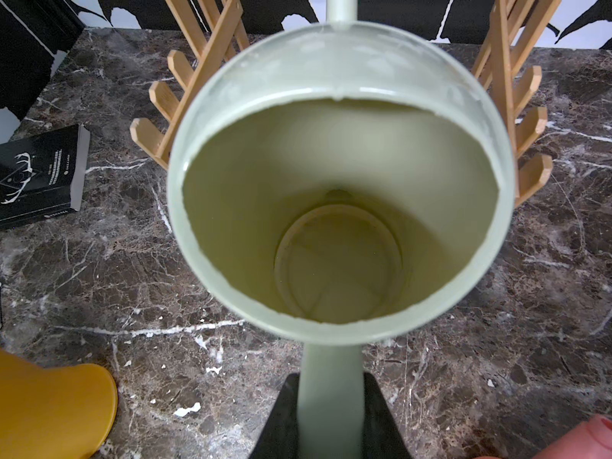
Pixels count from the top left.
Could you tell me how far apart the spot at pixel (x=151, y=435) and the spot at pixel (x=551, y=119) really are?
62.7 centimeters
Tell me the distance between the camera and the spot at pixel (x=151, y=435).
28.8 centimeters
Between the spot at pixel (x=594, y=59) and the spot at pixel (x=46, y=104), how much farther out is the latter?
15.3 centimeters
